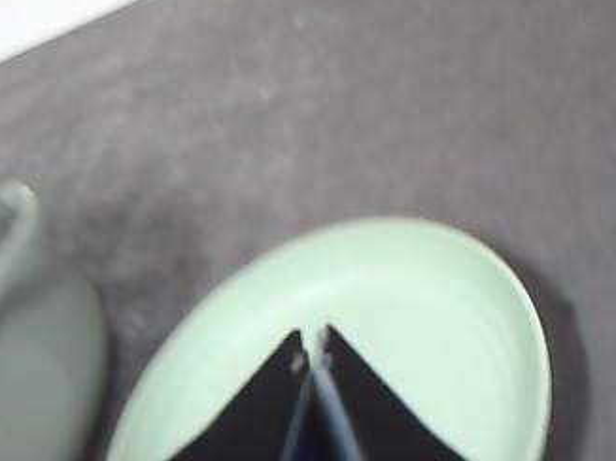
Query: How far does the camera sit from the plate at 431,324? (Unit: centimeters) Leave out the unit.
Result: 37.9
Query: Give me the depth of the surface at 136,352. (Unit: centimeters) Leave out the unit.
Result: 47.8
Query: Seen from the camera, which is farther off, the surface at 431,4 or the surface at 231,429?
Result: surface at 431,4
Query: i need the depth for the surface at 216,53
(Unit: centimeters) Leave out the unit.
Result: 69.4
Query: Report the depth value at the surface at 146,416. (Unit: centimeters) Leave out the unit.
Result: 40.6
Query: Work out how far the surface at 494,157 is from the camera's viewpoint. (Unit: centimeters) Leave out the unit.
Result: 44.1
